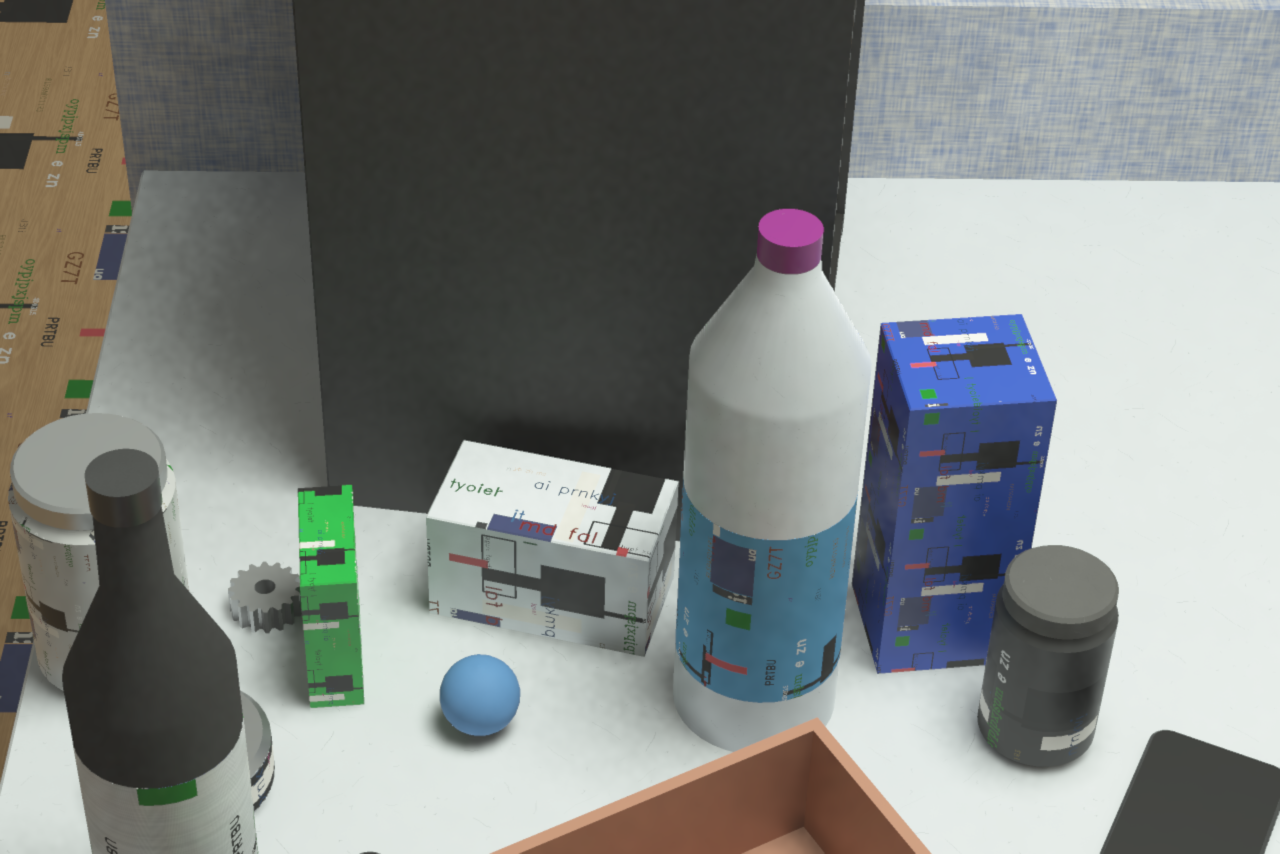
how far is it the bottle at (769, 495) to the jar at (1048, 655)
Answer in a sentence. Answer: A straight line from the bottle at (769, 495) to the jar at (1048, 655) would be 0.18m long.
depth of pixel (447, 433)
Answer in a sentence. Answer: In this image, the depth of pixel (447, 433) is roughly 1.42m.
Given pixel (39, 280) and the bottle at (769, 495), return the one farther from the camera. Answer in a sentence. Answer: Between pixel (39, 280) and the bottle at (769, 495), the greater distance from the camera belongs to pixel (39, 280).
